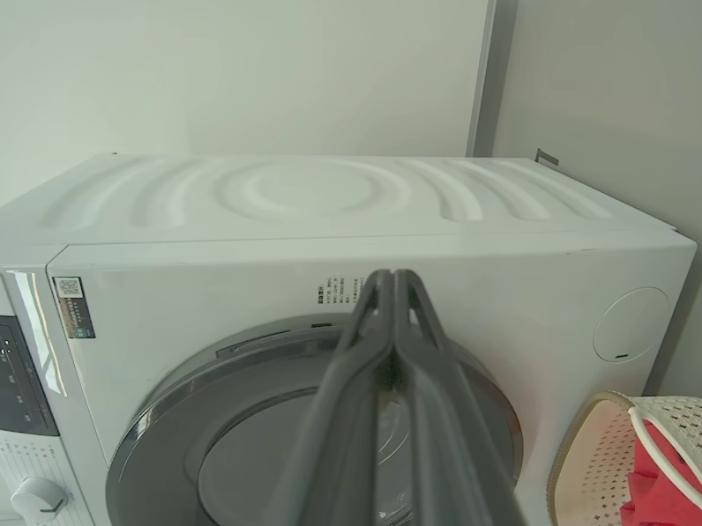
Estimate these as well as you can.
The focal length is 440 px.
Q1. how far is it the spot at pixel x=150, y=486 to the spot at pixel x=212, y=307
A. 12.8 centimetres
B. 22.0 centimetres
A1. B

Q2. Estimate how far from the lens the spot at pixel x=221, y=397 is.
A. 107.8 centimetres
B. 68.1 centimetres
C. 43.0 centimetres
D. 170.6 centimetres
A2. C

Q3. Camera-to-spot at pixel x=13, y=412 range?
A. 93.9 centimetres
B. 45.1 centimetres
C. 406.7 centimetres
D. 195.4 centimetres
A3. B

Q4. Estimate, in the real 3D scene, the distance from the spot at pixel x=618, y=115 to the spot at pixel x=13, y=412.
A. 9.7 centimetres
B. 87.5 centimetres
C. 42.0 centimetres
D. 20.1 centimetres
A4. B

Q5. How do the spot at pixel x=618, y=115 and the spot at pixel x=111, y=85 compare, which is closer to the camera?
A. the spot at pixel x=618, y=115
B. the spot at pixel x=111, y=85
A5. A

Q6. Depth reading at the spot at pixel x=150, y=486?
A. 46.8 centimetres
B. 175.0 centimetres
C. 338.1 centimetres
D. 90.5 centimetres
A6. A

Q7. Give an estimate of the distance between the spot at pixel x=695, y=477 and the spot at pixel x=221, y=397.
A. 15.5 centimetres
B. 26.7 centimetres
C. 46.0 centimetres
D. 79.4 centimetres
A7. C

